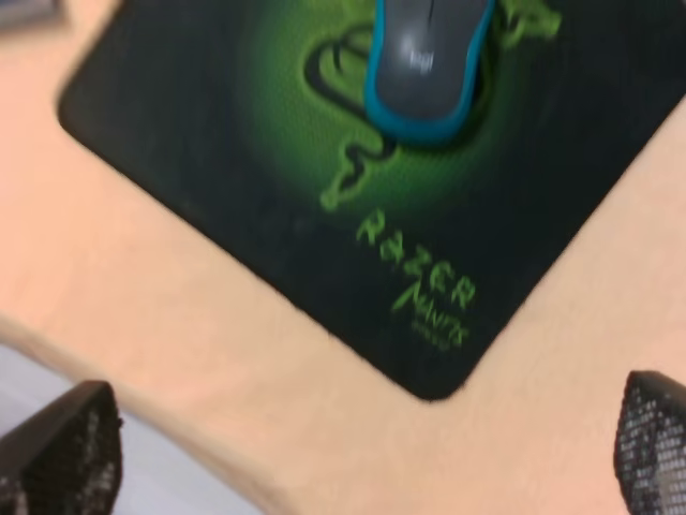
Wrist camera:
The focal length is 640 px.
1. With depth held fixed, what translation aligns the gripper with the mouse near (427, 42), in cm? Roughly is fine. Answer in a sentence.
Slide 4 cm right and 5 cm up.
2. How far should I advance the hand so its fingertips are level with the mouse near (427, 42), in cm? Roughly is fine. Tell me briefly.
Still 23 cm.
